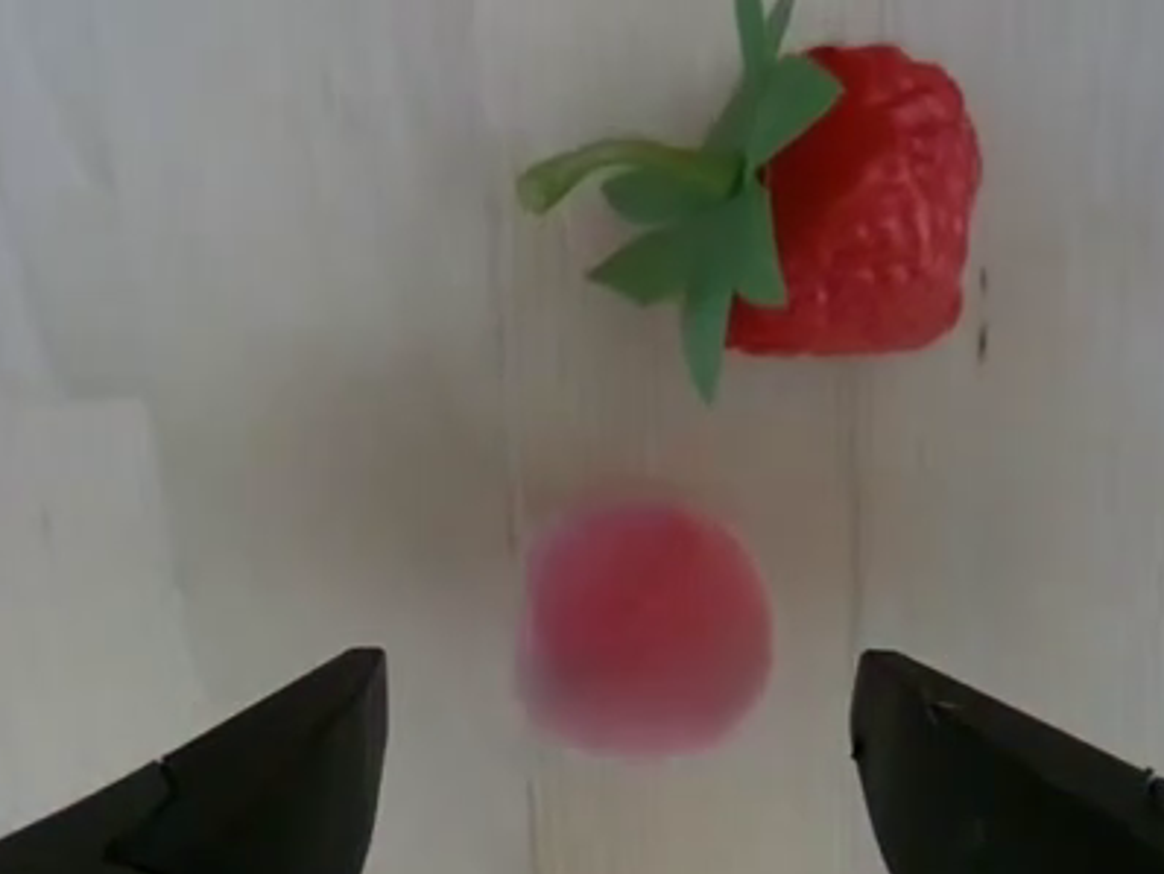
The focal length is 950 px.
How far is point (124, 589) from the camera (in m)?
0.13
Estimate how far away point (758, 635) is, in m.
0.12
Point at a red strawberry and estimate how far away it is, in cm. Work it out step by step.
Location: (873, 179)
Endpoints: (770, 189), (965, 229)
Size in the image = sqrt((965 - 770)^2 + (229 - 189)^2) = 199 px
Physical size ≈ 1.9 cm
Depth = focal length * physical size / size in the image = 950 * 1.9 / 199 = 9.1 cm
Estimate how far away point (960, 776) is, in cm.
8.1
